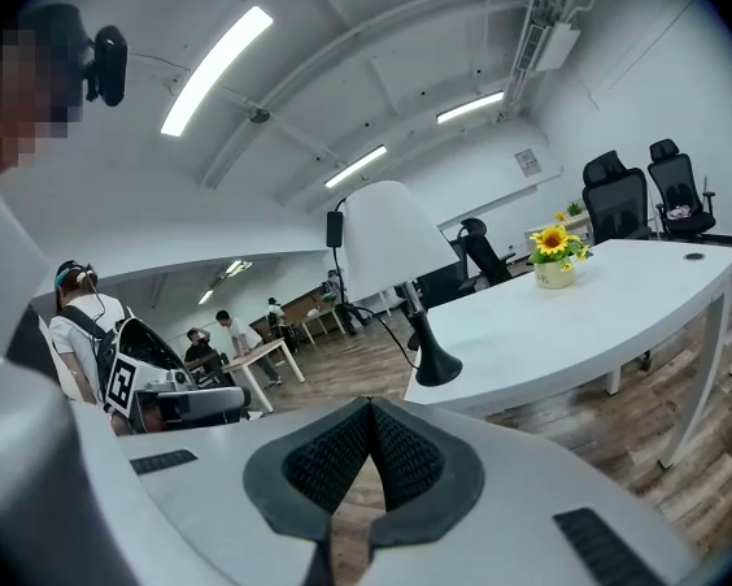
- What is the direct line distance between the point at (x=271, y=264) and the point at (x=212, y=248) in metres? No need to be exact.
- Close to 3.1 metres.
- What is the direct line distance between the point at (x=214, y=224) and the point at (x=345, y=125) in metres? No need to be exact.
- Close to 2.6 metres.
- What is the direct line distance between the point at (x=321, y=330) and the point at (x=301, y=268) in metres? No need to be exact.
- Close to 1.9 metres.
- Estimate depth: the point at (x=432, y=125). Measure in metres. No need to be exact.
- Roughly 2.9 metres from the viewpoint.
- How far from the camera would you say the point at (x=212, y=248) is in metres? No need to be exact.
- That's 2.4 metres.
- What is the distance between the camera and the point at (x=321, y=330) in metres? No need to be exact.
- That's 5.6 metres.
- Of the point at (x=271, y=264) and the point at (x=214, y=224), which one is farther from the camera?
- It's the point at (x=271, y=264).
